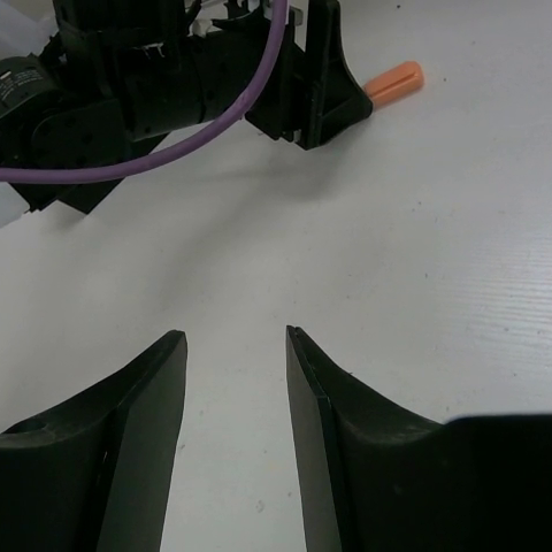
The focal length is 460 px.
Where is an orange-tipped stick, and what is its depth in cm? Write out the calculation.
Location: (404, 79)
Endpoints: (389, 70), (402, 97)
Size in pixels = sqrt((402 - 389)^2 + (97 - 70)^2) = 30 px
True size: about 2.5 cm
Depth = focal length * true size / size in pixels = 460 * 2.5 / 30 = 38.3 cm
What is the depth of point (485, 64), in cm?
35.3
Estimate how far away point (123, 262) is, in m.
0.510
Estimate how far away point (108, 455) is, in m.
0.069
